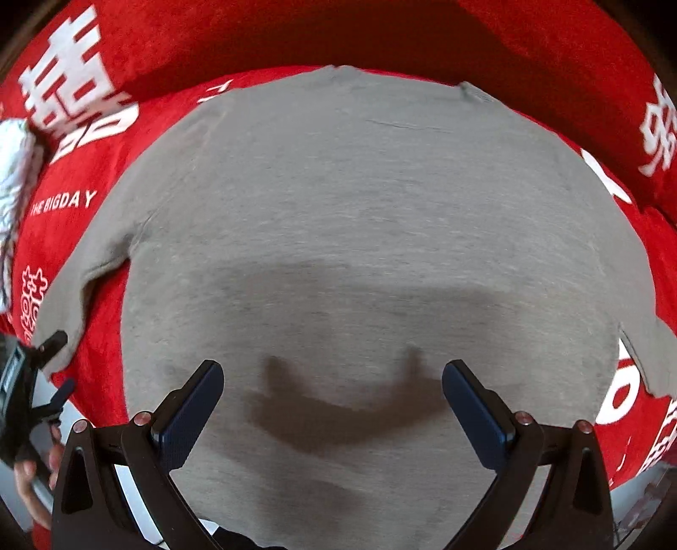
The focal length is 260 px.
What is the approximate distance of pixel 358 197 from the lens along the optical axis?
0.161 m

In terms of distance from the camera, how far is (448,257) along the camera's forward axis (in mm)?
147

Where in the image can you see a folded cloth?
(15, 169)

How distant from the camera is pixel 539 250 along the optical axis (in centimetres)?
13.9

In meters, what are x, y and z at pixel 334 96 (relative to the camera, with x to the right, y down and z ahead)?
(0.002, -0.168, 0.183)

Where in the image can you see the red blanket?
(140, 127)

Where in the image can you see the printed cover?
[64, 203]

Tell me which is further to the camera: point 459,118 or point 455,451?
point 459,118

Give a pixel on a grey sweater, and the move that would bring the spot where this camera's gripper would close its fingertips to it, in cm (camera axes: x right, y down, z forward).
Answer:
(360, 237), offset (1.6, -6.7, 2.6)

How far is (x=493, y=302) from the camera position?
0.452 ft

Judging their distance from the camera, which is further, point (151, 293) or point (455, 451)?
point (151, 293)

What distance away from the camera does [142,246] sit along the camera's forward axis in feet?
0.548

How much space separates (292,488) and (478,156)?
270 millimetres

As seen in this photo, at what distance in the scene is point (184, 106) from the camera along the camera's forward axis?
0.733 feet

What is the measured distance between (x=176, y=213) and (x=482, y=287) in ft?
0.724

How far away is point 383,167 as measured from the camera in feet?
0.537

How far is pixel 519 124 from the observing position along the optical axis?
0.519ft

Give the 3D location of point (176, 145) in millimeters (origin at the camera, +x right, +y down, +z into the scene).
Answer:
(-145, -133, 184)

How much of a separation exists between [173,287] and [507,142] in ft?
0.944

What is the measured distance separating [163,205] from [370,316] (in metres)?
0.178

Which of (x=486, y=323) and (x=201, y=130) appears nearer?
(x=486, y=323)
